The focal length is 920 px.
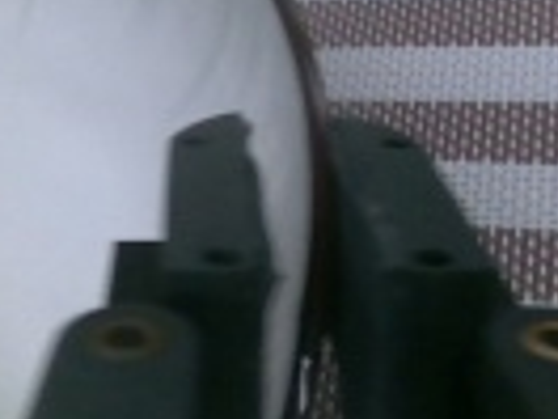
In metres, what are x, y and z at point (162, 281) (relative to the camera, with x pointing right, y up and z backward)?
(-0.010, -0.006, -0.078)

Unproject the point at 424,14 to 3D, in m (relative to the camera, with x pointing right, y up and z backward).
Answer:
(0.026, 0.035, -0.166)

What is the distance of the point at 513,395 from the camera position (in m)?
0.07

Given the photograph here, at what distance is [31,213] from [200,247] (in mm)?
95

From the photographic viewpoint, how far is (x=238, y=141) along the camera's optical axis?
100mm

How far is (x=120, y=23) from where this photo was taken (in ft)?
0.53

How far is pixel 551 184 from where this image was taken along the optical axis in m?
0.15

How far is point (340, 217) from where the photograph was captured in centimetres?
9.1

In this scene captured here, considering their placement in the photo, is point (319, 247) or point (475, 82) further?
point (475, 82)

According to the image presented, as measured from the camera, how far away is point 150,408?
0.06 metres

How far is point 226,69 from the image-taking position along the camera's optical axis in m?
0.14

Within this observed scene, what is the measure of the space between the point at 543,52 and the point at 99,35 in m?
0.08

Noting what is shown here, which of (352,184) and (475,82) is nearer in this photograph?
(352,184)

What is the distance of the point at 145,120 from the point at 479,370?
0.10m

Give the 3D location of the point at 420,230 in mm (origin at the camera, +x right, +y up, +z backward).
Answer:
(12, -2, -82)

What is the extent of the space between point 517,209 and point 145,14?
0.07m

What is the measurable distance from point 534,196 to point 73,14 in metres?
0.09

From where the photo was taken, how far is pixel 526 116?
152 mm

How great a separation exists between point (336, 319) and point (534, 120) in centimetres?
7.6

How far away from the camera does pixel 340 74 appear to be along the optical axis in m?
0.17

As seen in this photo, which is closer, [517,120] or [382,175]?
[382,175]
